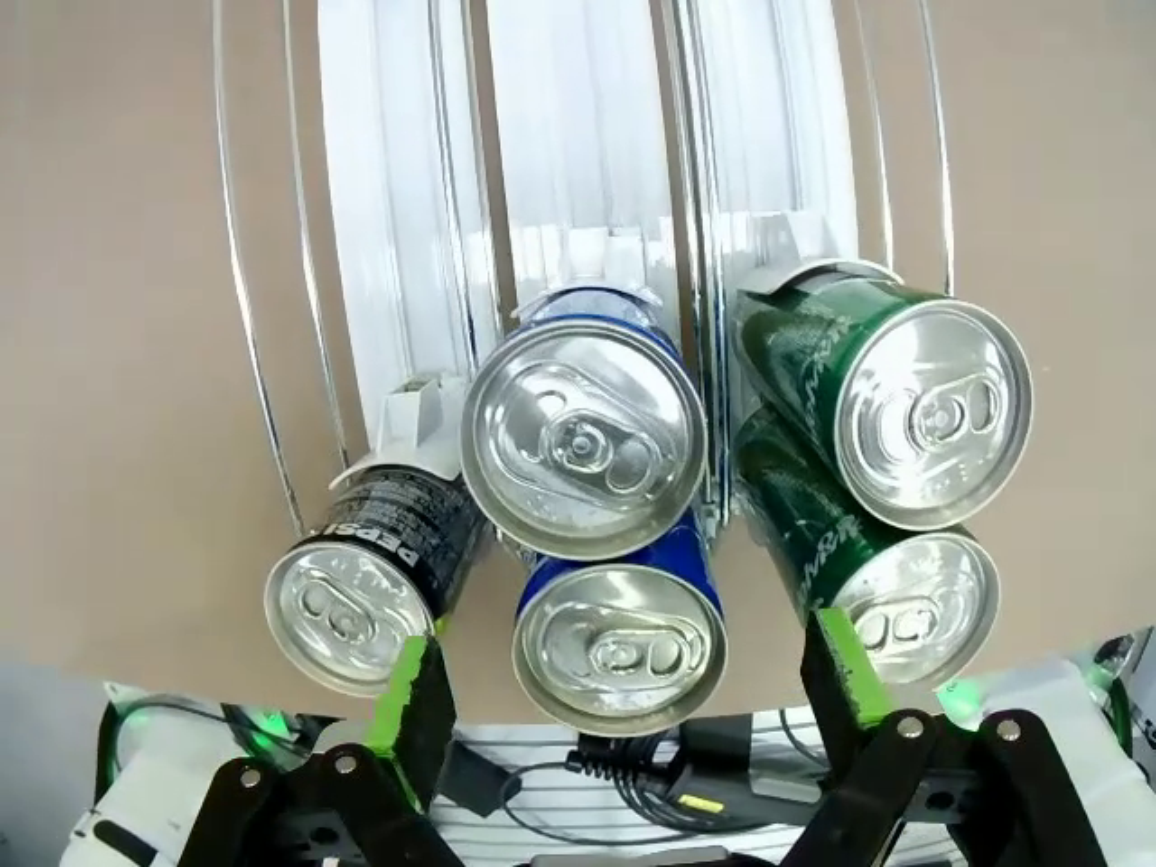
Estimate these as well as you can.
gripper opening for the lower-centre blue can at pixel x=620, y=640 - 5.1 cm.
